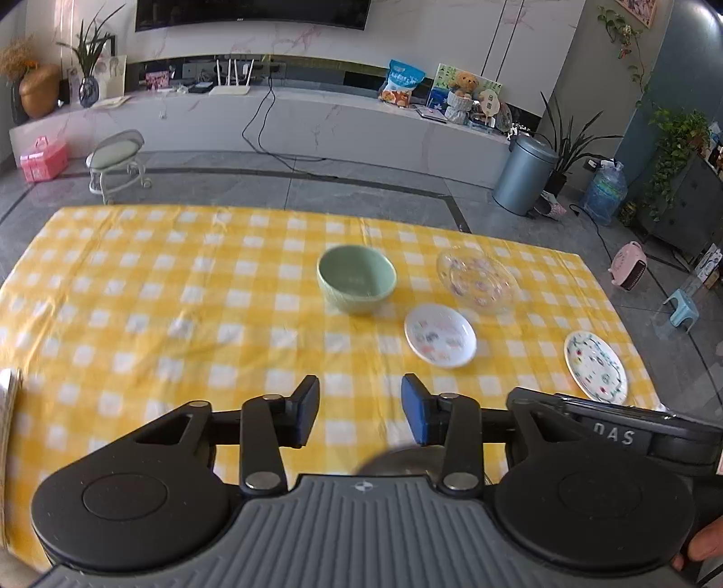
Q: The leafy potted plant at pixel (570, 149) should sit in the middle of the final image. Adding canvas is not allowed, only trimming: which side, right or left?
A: left
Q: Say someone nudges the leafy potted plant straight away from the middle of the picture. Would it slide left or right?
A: right
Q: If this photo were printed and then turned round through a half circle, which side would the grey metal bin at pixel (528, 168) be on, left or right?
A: left
